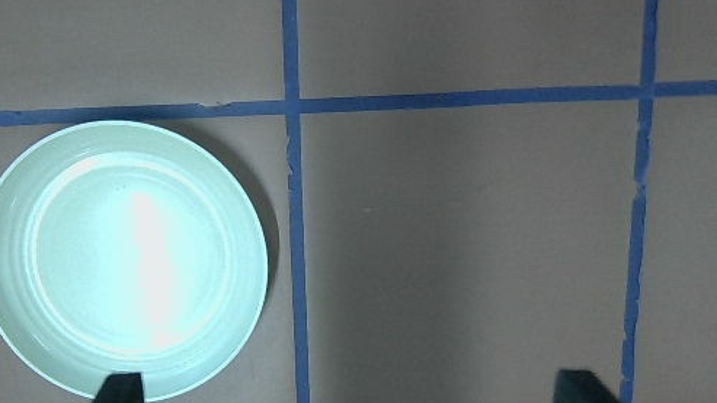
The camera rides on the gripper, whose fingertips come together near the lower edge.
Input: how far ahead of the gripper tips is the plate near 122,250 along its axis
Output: About 312 millimetres
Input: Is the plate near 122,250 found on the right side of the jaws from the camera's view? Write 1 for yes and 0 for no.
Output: 0
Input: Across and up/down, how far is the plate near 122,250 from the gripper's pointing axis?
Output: 141 millimetres to the left and 44 millimetres down
